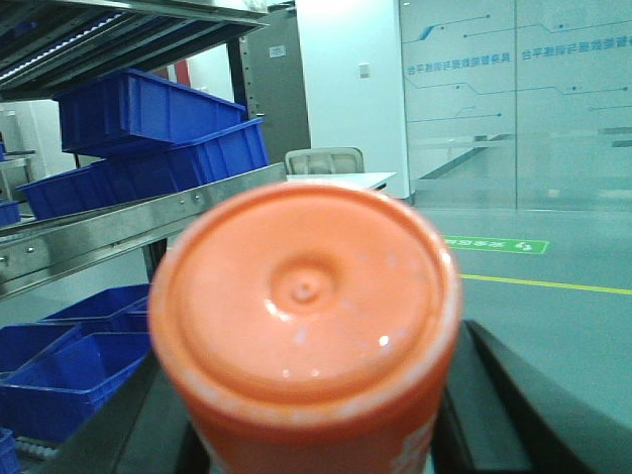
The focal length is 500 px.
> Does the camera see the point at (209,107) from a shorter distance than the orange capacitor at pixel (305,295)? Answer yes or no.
No
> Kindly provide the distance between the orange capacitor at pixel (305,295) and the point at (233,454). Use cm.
2.6 centimetres
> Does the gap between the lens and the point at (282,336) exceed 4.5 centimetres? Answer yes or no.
Yes
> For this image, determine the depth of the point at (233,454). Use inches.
3.0 inches
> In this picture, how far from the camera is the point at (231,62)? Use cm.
157.4 centimetres
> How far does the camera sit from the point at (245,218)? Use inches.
3.5 inches
